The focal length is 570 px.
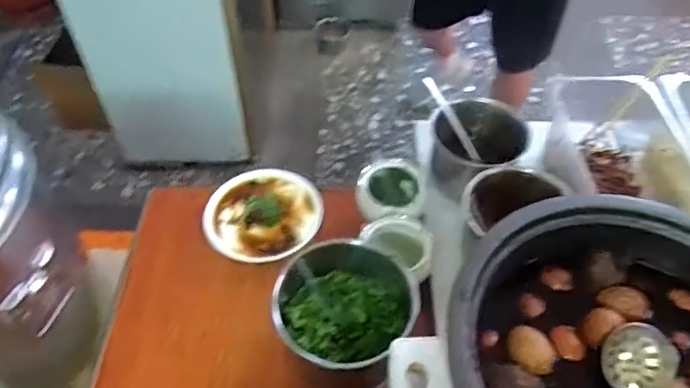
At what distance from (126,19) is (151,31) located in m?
0.08

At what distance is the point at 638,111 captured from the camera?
0.91 metres

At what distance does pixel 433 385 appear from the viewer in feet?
1.79

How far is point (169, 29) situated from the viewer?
69.62 inches

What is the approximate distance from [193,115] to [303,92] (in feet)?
1.81

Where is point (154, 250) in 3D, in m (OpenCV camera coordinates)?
(-0.288, 0.086, 0.860)

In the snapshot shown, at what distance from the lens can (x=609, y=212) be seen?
0.62m

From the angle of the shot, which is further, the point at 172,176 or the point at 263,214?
the point at 172,176

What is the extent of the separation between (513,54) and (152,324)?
1.17 metres

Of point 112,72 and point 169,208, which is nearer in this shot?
point 169,208

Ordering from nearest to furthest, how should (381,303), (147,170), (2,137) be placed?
(2,137) → (381,303) → (147,170)

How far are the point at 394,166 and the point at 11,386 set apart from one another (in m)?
0.64

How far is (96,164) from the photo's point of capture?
6.221 feet

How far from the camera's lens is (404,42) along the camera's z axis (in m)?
2.24

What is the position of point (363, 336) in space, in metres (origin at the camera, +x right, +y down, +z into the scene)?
(0.024, 0.188, 0.749)

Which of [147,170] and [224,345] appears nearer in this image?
[224,345]

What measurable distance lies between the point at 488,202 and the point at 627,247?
0.672 feet

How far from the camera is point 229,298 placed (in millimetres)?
831

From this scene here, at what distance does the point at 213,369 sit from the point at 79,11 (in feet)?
4.15

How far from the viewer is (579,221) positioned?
24.26 inches

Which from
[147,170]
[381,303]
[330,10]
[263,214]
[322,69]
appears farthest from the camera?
[330,10]

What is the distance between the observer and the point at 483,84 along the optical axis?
7.762 ft

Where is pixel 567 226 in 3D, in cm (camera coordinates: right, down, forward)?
(24.1, 3.5, 61.6)
